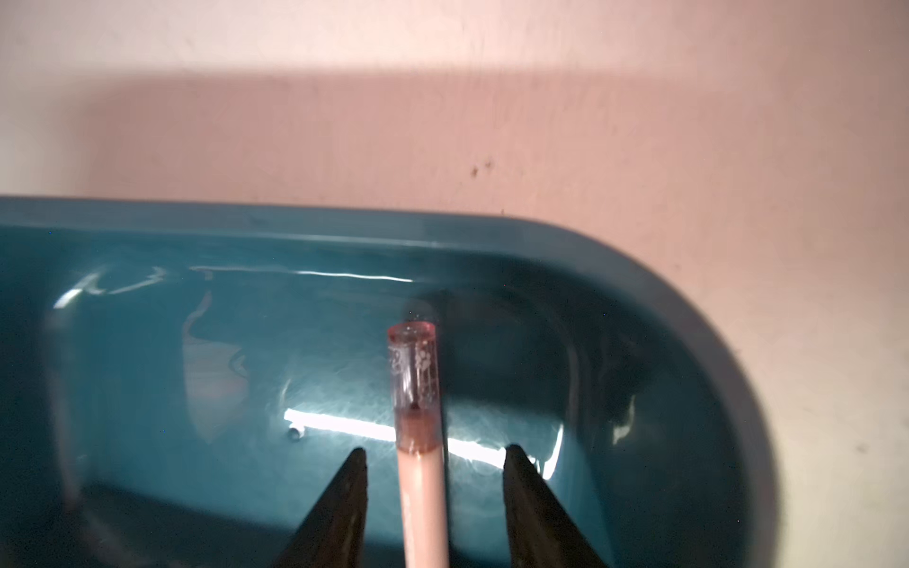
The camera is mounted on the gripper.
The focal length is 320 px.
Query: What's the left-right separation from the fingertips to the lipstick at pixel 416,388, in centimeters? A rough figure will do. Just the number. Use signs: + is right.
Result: -1
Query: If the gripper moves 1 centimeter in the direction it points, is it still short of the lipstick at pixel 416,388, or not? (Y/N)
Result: Y
